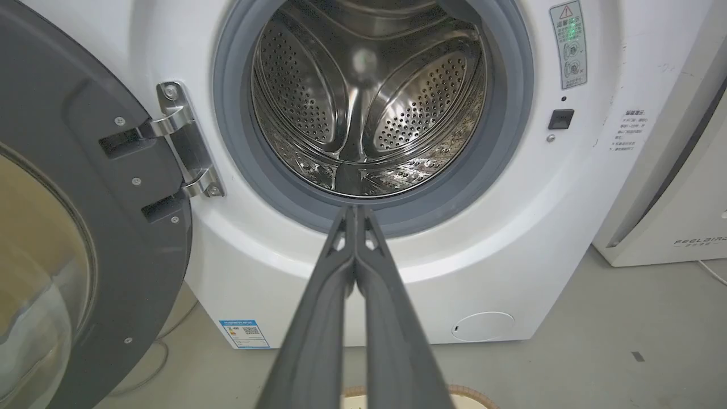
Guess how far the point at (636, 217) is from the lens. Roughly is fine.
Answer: ~25 inches
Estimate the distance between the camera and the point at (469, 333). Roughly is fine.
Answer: ~21 inches
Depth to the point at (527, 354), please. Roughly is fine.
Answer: ~22 inches
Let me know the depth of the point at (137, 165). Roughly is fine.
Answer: ~10 inches
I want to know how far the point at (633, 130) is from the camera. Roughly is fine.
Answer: ~11 inches
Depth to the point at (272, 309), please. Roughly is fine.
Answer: ~19 inches
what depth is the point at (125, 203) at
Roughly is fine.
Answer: ~10 inches
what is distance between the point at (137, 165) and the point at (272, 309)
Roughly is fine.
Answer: ~13 inches
